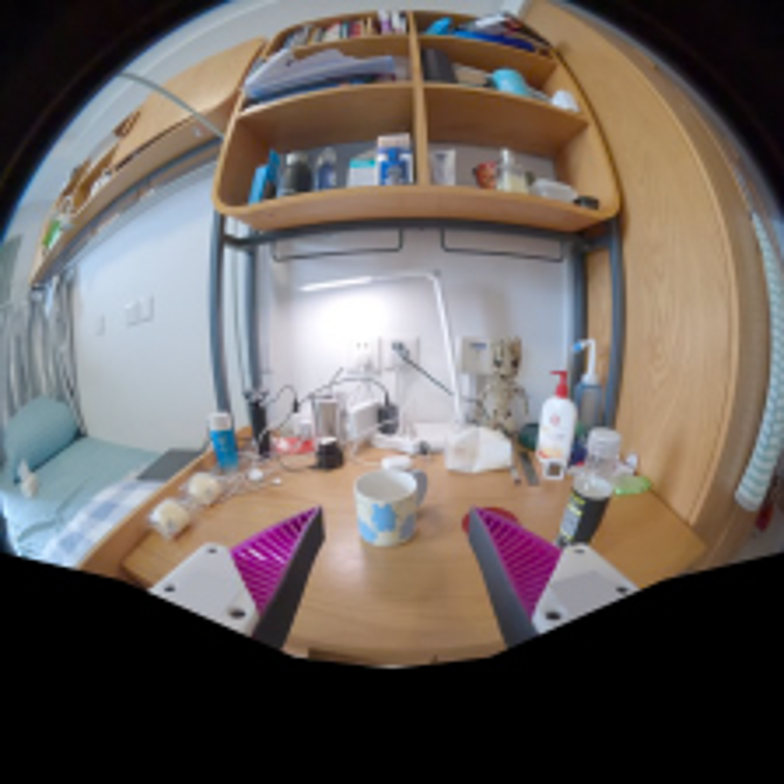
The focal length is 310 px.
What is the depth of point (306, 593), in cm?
29.1
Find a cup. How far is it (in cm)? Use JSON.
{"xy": [386, 502], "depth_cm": 35.6}
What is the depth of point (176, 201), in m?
0.680
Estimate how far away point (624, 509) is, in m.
0.382
